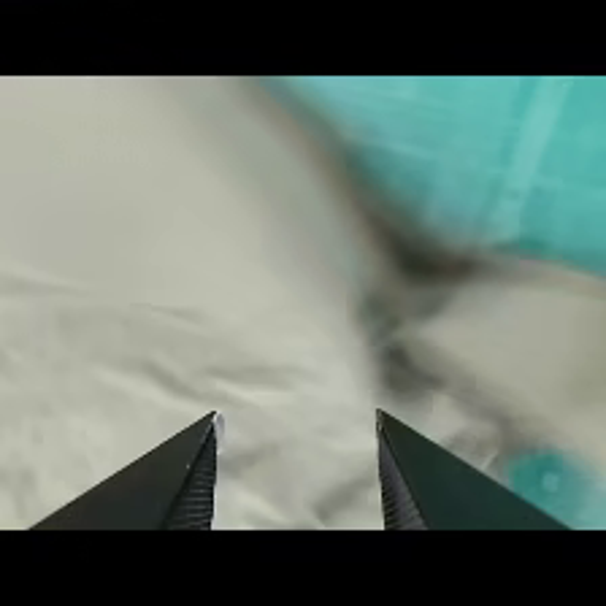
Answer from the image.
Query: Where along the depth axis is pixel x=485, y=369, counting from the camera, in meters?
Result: 0.30 m
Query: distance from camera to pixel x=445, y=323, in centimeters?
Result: 31 cm
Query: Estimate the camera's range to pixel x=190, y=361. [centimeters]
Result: 35 cm
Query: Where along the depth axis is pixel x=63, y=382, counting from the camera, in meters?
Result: 0.39 m
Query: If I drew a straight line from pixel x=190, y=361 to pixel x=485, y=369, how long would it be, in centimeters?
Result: 16 cm
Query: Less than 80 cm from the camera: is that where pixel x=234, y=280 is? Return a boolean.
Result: True
